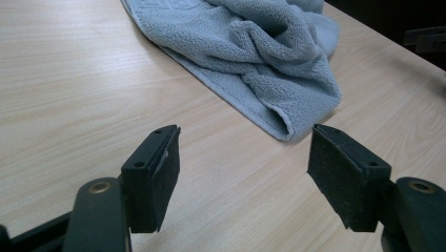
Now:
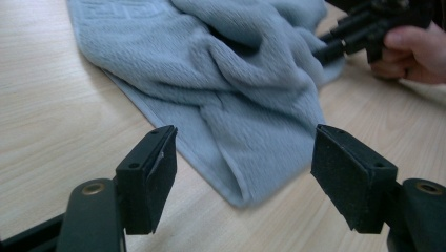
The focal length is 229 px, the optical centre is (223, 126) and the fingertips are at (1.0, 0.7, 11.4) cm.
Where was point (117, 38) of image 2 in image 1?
[172, 22]
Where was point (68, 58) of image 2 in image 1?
[131, 43]
